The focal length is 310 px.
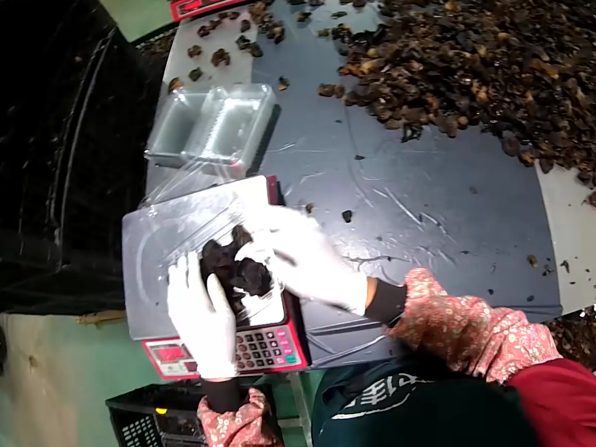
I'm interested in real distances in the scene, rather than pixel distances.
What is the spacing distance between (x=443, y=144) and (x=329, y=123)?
0.224 metres

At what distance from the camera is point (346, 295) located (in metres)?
0.335

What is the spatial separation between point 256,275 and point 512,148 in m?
0.520

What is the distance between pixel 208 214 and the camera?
46.3cm

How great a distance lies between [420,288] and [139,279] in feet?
1.432

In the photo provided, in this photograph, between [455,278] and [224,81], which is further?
[224,81]

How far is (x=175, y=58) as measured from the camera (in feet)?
2.310

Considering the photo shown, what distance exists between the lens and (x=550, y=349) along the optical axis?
0.236 metres

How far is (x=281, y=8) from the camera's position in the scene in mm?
701

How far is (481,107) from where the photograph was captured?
49.9cm

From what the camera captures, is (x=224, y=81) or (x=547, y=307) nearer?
(x=547, y=307)

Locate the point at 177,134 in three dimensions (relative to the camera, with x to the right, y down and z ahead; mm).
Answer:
(-261, -185, 602)

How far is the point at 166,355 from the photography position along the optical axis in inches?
19.32

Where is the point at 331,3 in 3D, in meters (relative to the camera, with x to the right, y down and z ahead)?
(0.046, -0.582, 0.669)

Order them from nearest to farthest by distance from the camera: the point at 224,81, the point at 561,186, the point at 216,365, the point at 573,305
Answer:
the point at 216,365 < the point at 573,305 < the point at 561,186 < the point at 224,81

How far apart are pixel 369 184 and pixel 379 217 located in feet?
0.209

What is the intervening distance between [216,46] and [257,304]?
645mm

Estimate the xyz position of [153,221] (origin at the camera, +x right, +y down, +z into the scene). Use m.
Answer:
(-0.253, -0.008, 0.498)

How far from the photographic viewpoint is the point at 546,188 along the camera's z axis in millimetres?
469

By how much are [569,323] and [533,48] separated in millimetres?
860

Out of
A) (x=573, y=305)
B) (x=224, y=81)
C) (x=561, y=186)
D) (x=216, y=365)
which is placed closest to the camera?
(x=216, y=365)

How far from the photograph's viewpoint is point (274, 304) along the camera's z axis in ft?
1.400

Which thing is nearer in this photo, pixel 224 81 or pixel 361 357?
pixel 361 357
